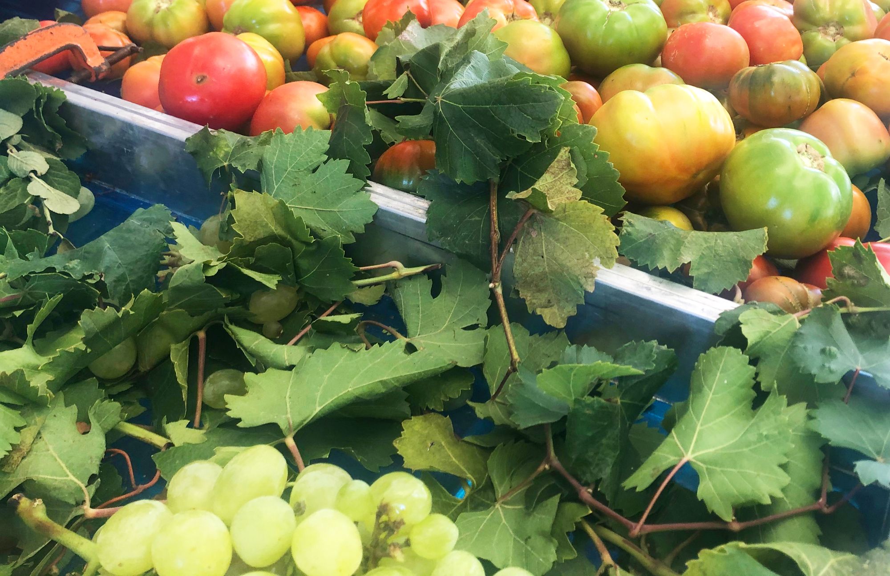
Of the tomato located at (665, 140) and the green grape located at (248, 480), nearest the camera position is the green grape.
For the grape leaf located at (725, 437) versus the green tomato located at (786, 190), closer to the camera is the grape leaf.
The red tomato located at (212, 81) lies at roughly 0.54 meters from the camera.
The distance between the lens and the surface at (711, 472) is 0.31 meters.
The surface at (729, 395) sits 0.33 meters from the camera.
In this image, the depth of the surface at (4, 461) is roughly 0.33 meters.
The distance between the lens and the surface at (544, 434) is 0.35 meters.
